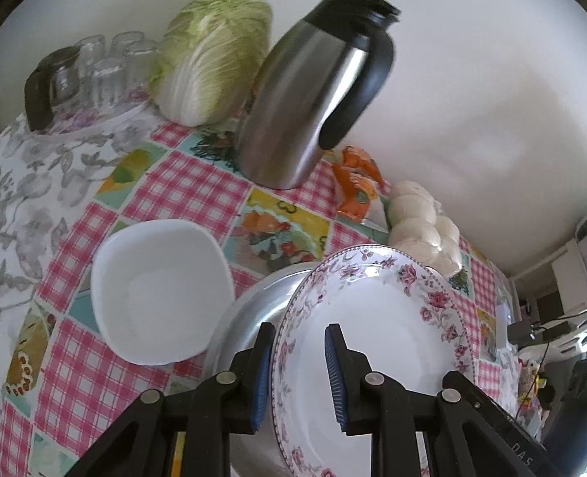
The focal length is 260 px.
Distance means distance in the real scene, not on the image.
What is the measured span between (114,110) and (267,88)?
9.72 inches

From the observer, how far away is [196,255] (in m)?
0.203

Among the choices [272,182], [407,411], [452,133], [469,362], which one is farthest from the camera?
[452,133]

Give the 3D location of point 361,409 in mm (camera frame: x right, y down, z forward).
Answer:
(21, 52, 63)

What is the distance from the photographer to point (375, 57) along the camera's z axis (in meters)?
0.157

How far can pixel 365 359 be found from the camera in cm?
8.9

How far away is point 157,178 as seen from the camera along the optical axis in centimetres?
27.0

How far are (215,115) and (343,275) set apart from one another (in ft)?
0.951

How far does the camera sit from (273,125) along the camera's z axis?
0.268m

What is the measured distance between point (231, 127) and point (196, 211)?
0.598 feet

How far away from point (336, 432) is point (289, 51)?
31.9 centimetres

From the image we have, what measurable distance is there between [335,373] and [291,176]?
280 millimetres

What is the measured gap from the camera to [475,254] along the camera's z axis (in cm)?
50.9

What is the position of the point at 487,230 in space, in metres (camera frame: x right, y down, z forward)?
(0.511, -0.035, 0.527)

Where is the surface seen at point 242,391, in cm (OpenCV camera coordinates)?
(-1.7, 4.9, 7.0)

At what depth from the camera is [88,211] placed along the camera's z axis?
0.706 ft

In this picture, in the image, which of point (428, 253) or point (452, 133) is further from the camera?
point (452, 133)

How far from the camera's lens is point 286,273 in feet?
0.686

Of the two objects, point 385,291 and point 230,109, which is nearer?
point 385,291

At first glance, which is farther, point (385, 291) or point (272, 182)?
point (272, 182)

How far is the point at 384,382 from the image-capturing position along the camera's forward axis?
7.1 cm

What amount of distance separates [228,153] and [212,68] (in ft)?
0.430

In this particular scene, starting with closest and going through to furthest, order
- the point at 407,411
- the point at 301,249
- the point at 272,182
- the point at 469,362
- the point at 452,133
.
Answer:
1. the point at 407,411
2. the point at 469,362
3. the point at 301,249
4. the point at 272,182
5. the point at 452,133
